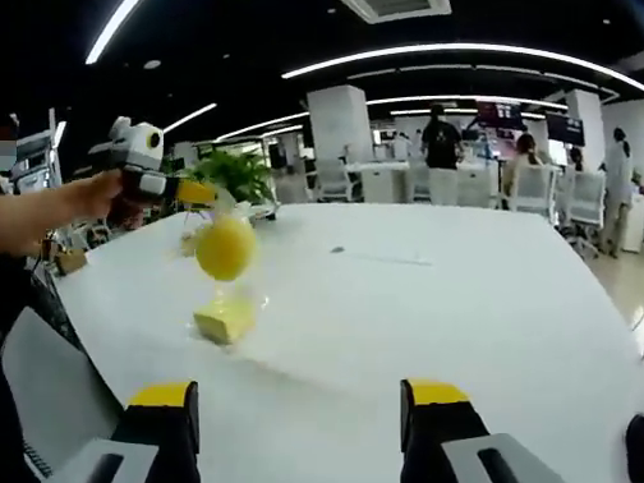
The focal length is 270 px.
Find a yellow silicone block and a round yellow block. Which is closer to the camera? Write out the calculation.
Yellow silicone block: at (224, 320), depth ~ 39.3 cm
Round yellow block: at (226, 244), depth ~ 29.5 cm
Compare the depths: 29.5 < 39.3
Closer to the camera: round yellow block
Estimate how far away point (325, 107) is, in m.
5.15
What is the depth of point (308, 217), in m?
1.09
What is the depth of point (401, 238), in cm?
72.0
